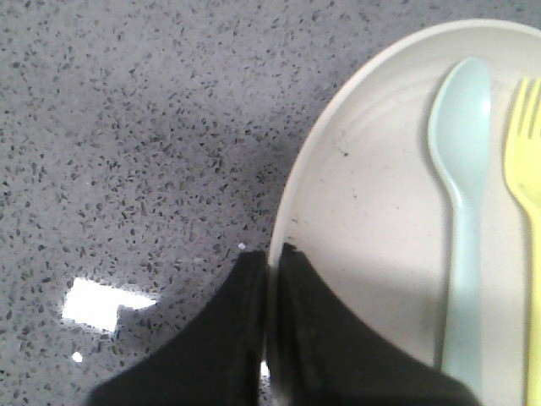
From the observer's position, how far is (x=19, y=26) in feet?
0.600

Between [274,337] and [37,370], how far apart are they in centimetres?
11.2

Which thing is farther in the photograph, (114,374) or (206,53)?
(206,53)

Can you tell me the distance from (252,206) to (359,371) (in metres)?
0.121

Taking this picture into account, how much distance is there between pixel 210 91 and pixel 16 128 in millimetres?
83

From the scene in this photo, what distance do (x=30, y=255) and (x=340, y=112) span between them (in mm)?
135

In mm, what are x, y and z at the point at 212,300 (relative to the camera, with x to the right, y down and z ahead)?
(-13, 25, 90)

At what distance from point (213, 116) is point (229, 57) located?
0.029m

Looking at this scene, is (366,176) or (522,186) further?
(522,186)

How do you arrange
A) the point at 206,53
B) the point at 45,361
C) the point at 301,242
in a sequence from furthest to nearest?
the point at 206,53 → the point at 45,361 → the point at 301,242

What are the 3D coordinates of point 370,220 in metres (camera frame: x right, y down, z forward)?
(0.037, 0.013, 0.154)

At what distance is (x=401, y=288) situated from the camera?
158 millimetres

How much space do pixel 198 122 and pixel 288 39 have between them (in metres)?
0.058

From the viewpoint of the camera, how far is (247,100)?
0.616 feet

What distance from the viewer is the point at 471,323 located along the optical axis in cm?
16.7

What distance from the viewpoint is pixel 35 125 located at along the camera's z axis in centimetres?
17.7

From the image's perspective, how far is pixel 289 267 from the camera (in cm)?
10.7

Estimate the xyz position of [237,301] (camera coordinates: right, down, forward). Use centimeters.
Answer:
(-0.7, 2.5, 8.9)

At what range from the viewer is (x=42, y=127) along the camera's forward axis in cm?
17.7

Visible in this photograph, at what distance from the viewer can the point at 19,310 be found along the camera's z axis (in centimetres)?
16.6

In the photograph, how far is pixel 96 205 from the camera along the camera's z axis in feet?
0.573

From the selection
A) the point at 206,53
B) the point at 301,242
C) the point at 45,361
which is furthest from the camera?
the point at 206,53
